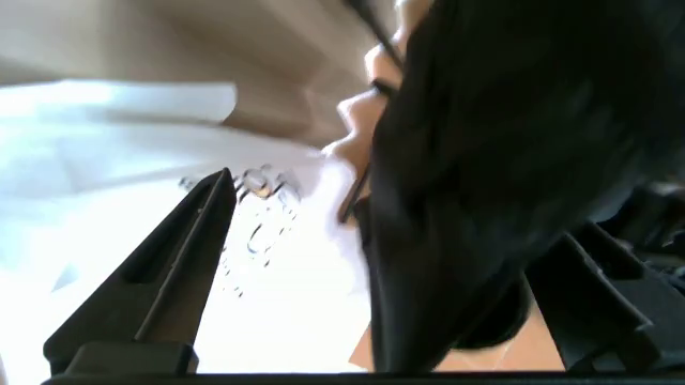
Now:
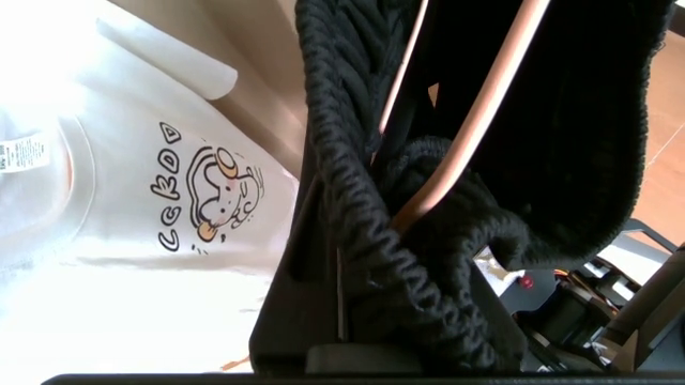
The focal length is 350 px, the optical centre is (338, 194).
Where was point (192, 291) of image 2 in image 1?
[270, 334]
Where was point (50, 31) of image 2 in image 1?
[43, 146]
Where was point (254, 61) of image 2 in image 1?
[246, 55]
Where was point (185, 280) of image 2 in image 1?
[261, 326]
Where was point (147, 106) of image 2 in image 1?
[162, 171]
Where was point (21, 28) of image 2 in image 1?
[17, 158]
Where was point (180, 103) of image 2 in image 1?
[191, 146]
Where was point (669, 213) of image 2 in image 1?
out of view
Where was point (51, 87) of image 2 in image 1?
[69, 208]
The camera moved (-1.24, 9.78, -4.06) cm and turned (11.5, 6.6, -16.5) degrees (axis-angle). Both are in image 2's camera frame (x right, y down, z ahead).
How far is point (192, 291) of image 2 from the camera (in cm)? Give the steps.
In image 1: (270, 334)
Lens distortion: small
Without the rotation = (270, 334) rotated by (-11.5, -6.6, 16.5) degrees = (164, 394)
Disparity in y = 394 - 291 = 103 px
Pixels from centre = 394 - 194 = 200 px
Depth = (focal length · move down - pixels from centre · move ahead) / disparity = (350 · 9.78 - 200 · (-4.06)) / 103 = (3423 - (-812)) / 103 = 4235 / 103 = 41.1 cm
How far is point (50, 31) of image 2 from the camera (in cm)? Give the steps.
In image 1: (43, 146)
Lens distortion: small
Without the rotation = (43, 146) rotated by (-11.5, -6.6, 16.5) degrees = (-3, 120)
Disparity in y = 120 - 31 = 89 px
Pixels from centre = 120 - 194 = -74 px
Depth = (focal length · move down - pixels from centre · move ahead) / disparity = (350 · 9.78 - (-74) · (-4.06)) / 89 = (3423 - 300.44) / 89 = 3122.56 / 89 = 35.1 cm
